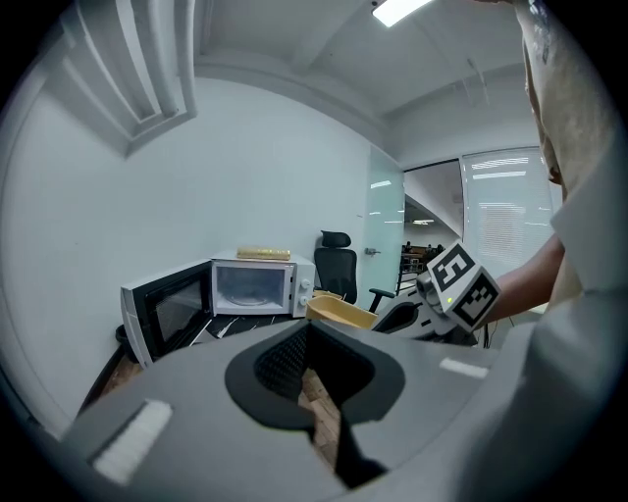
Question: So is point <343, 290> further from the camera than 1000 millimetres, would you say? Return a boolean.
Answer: True

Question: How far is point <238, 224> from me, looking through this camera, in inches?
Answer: 42.1 inches.

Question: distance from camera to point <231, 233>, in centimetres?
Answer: 104.6 centimetres.

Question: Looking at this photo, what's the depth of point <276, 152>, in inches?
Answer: 44.8 inches.

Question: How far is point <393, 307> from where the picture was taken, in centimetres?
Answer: 22.2 centimetres.

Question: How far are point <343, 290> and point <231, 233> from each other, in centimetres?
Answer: 107.1 centimetres.

